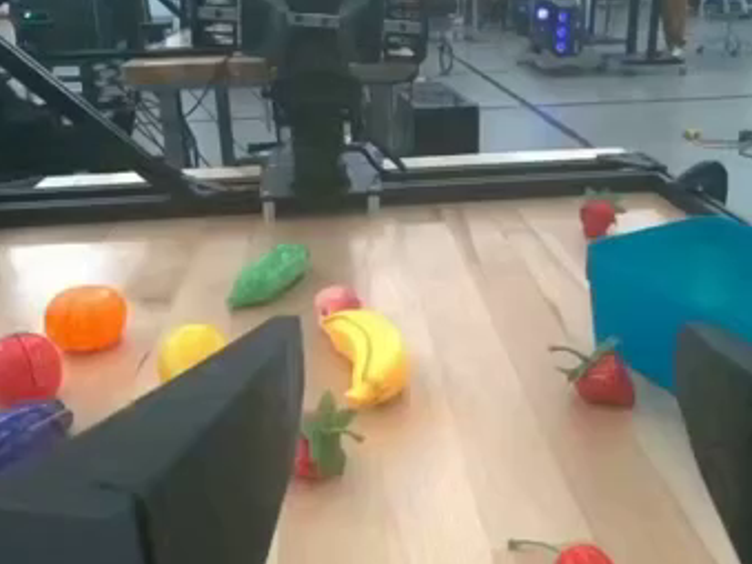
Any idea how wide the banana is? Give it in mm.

That'd be about 36 mm.

